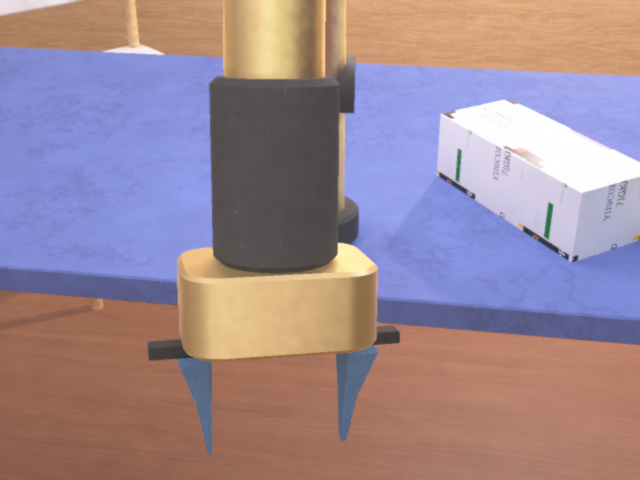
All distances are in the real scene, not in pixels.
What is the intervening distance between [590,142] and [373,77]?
492mm

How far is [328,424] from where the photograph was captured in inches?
69.38

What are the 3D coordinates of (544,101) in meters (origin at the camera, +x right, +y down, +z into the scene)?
(0.322, -0.199, 1.299)

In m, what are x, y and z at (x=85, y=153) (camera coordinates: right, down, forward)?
(-0.297, -0.110, 1.147)

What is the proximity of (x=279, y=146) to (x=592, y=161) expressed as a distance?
63.9 centimetres

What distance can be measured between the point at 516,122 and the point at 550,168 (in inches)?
4.87

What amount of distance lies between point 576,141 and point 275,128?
681 millimetres

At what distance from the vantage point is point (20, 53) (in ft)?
4.937

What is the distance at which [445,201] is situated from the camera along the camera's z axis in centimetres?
102.5

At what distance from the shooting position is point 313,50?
36.9 centimetres

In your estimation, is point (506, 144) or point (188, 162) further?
point (188, 162)

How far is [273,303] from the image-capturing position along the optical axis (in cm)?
37.5

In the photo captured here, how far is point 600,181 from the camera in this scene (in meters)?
0.887

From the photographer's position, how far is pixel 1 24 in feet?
11.444

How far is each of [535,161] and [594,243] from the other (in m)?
0.102

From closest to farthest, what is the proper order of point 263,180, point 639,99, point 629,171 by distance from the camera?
point 263,180, point 629,171, point 639,99

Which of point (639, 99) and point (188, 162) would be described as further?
point (639, 99)

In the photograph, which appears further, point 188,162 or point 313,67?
point 188,162

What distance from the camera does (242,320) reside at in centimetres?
37.3

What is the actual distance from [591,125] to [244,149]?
949 mm

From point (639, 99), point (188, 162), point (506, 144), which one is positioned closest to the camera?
point (506, 144)

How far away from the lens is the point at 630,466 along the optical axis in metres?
1.658

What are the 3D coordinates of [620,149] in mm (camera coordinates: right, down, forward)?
(382, -115, 1149)
